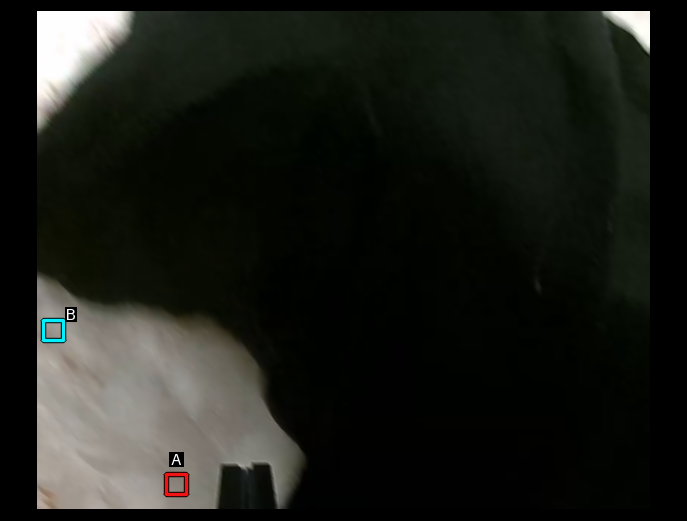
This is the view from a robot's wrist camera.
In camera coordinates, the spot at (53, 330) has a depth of 248 mm.
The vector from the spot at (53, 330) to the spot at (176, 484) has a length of 101 mm.
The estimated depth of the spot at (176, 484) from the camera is 226 mm.
